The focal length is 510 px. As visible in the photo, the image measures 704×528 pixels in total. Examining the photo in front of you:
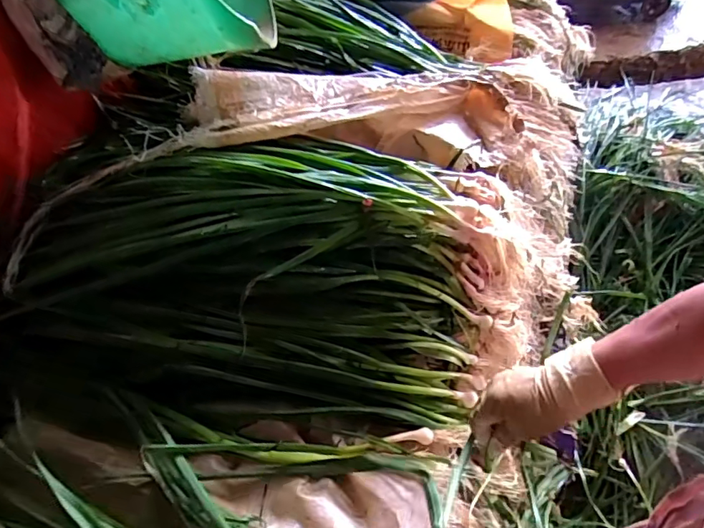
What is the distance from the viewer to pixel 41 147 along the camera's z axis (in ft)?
2.237

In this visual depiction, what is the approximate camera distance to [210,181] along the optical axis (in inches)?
23.06

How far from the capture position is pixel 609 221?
1.290m

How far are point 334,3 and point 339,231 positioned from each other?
493 mm

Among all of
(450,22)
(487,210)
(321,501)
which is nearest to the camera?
(321,501)

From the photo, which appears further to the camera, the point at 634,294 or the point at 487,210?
the point at 634,294

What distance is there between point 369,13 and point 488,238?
1.704 feet

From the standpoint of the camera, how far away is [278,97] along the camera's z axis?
0.702 m

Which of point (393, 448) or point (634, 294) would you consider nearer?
point (393, 448)

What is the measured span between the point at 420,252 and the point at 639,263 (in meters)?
0.909

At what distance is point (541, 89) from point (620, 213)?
0.662 meters

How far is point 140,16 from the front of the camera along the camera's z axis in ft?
1.905

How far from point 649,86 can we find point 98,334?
211.7cm

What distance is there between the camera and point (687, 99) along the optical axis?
1850 millimetres

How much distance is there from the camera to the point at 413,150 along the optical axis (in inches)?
26.74

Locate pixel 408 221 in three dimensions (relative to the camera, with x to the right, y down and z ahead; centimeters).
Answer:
(6.4, -4.8, 56.3)

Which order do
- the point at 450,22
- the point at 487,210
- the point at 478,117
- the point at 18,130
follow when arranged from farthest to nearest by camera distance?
the point at 450,22, the point at 478,117, the point at 18,130, the point at 487,210

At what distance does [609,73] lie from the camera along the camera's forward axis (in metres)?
1.967

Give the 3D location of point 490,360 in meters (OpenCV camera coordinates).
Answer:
(0.177, 0.123, 0.632)

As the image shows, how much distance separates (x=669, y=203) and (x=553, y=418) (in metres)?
1.049

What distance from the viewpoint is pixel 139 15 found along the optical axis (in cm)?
58.0

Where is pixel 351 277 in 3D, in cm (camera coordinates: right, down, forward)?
(0.0, 1.6, 57.9)

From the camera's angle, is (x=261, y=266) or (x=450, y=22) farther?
(x=450, y=22)
